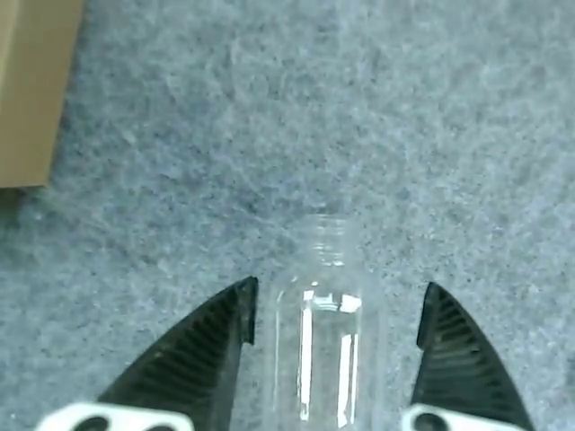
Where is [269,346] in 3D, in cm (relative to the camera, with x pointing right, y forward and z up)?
(-1.0, 15.2, -4.9)

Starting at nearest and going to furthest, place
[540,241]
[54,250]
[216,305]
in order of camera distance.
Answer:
[216,305] < [54,250] < [540,241]

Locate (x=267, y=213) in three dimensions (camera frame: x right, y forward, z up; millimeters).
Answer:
(-10, 147, 1)

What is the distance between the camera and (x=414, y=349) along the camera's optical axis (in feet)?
0.528

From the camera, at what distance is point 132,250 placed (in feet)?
0.463

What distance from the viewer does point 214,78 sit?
0.460 feet

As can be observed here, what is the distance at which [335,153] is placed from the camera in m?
0.149

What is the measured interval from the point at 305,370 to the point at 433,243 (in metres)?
0.070

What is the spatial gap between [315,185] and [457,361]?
0.078 m

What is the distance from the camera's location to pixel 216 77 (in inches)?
5.52

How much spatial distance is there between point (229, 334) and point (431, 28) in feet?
0.422

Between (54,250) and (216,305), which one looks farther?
(54,250)

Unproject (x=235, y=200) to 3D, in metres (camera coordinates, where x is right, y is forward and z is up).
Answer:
(-0.022, 0.145, 0.005)

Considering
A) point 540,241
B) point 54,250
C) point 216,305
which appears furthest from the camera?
point 540,241

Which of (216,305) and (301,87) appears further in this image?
(301,87)

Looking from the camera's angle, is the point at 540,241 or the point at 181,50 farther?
the point at 540,241

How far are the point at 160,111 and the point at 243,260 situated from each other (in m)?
0.059

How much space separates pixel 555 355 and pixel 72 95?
0.695ft

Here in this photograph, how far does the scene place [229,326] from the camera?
105 mm

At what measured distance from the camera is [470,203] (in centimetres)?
15.9

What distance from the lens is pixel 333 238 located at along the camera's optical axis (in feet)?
0.498

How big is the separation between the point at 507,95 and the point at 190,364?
14.7 centimetres

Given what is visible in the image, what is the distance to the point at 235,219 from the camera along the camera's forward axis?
0.146 metres
